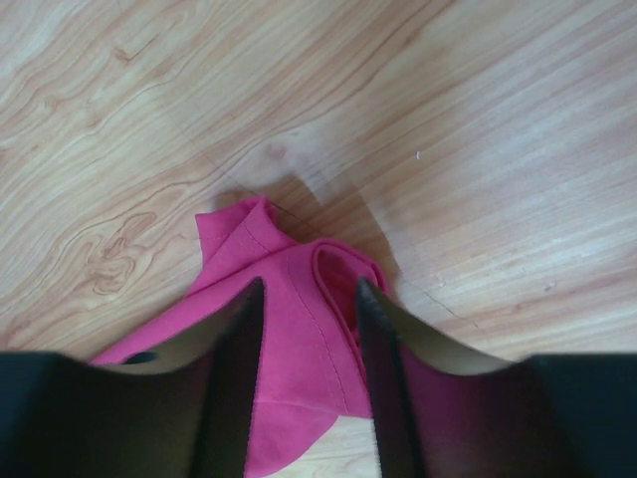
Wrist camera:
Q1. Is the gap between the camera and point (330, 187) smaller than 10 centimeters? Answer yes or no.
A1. no

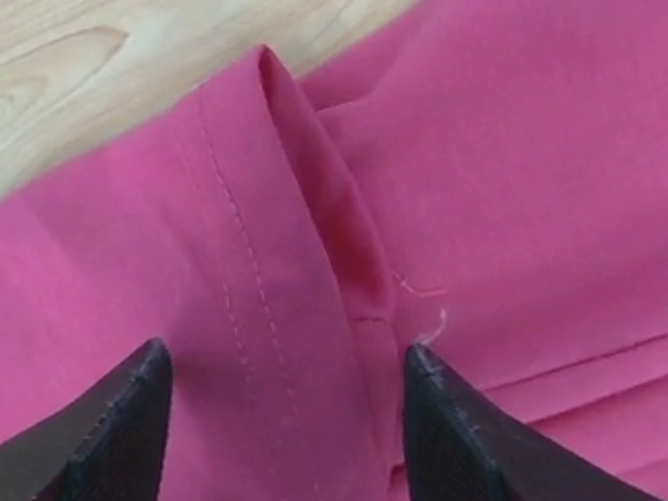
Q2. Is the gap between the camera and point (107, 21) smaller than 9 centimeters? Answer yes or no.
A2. no

